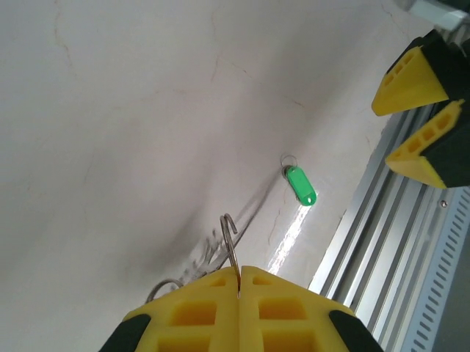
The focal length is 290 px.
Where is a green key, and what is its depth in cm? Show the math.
Location: (294, 174)
Endpoints: (290, 166), (312, 205)
Span in pixels = √((312 - 290)² + (205 - 166)²) = 45 px
True span ≈ 5.1 cm
Depth = focal length · true span / span in pixels = 290 · 5.1 / 45 = 32.9 cm
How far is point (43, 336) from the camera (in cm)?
23.3
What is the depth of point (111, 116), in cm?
28.6
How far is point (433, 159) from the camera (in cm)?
18.4
